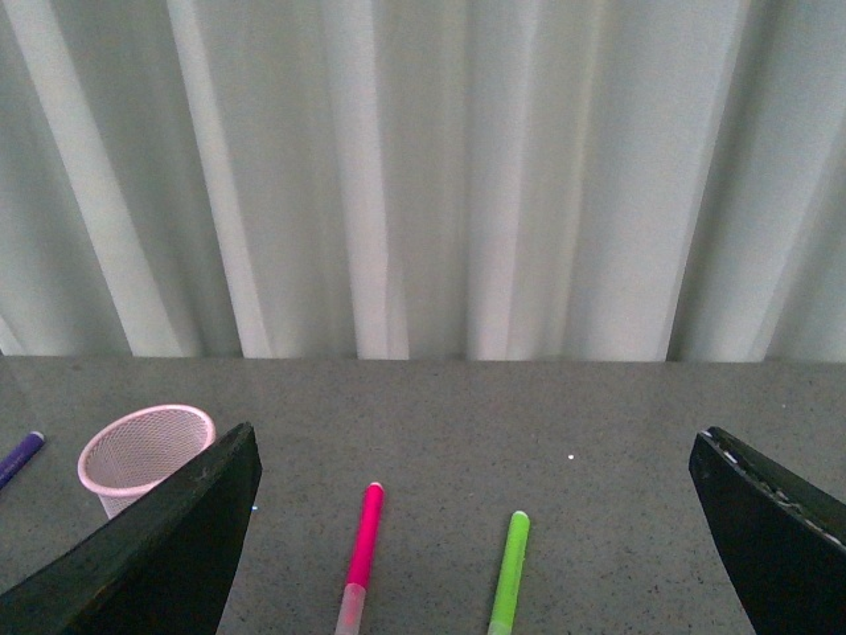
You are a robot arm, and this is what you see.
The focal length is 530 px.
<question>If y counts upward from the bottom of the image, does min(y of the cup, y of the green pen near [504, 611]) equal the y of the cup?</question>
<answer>No</answer>
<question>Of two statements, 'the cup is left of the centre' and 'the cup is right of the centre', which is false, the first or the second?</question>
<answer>The second</answer>
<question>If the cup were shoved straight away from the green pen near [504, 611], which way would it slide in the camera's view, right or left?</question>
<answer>Left</answer>
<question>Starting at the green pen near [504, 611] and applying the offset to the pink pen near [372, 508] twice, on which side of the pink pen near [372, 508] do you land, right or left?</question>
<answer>Left</answer>
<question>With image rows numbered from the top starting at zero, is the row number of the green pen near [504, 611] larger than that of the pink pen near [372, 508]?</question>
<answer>Yes</answer>
